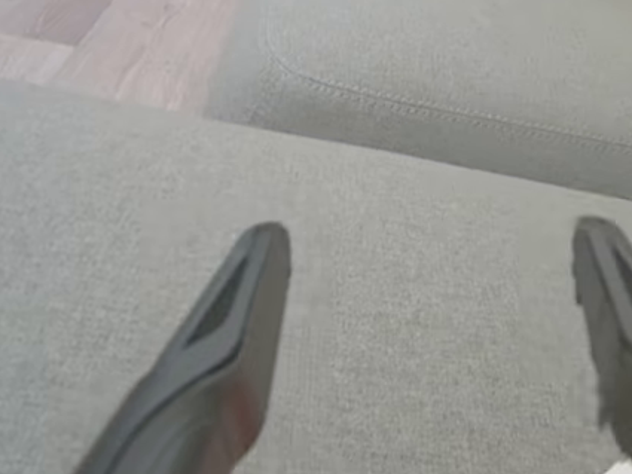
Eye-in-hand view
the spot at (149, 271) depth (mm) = 290
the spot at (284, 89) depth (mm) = 554
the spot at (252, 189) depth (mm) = 349
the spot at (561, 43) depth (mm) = 629
